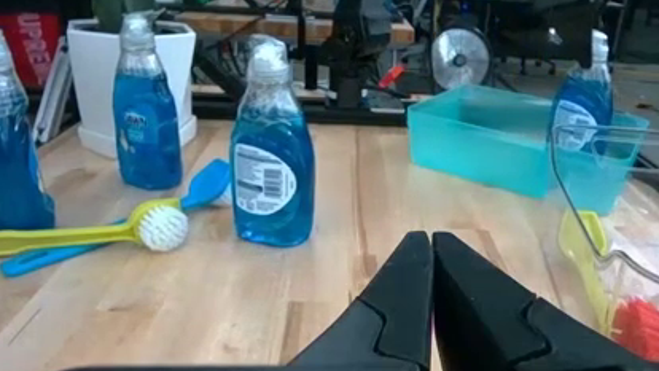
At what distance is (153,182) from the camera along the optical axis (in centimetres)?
54.7

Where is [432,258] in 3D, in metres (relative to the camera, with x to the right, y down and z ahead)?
(0.018, 0.013, 0.090)

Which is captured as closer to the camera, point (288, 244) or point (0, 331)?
point (0, 331)

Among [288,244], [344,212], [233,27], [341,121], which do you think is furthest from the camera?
[233,27]

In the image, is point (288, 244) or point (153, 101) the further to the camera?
point (153, 101)

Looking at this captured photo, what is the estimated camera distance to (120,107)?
1.724 feet

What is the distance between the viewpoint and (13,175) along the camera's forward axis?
1.389ft

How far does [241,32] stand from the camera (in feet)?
5.355

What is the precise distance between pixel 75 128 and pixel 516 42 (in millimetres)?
4071

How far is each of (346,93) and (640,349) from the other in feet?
1.827

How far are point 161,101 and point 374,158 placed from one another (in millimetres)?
250

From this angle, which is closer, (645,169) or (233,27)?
(645,169)

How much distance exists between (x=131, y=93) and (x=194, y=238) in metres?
0.159

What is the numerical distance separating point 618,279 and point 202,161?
1.466 ft

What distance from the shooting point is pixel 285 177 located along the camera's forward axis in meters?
0.411

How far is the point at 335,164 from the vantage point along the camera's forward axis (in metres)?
0.616

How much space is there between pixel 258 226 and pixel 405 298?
0.365 m

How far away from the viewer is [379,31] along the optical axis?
701mm

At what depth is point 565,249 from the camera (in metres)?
0.435

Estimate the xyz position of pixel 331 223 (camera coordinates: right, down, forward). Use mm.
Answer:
(4, 35, 484)

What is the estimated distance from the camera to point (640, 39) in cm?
400.1

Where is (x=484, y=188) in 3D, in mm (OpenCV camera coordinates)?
(173, 4, 561)

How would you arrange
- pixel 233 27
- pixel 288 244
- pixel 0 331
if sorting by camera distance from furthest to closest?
pixel 233 27, pixel 288 244, pixel 0 331
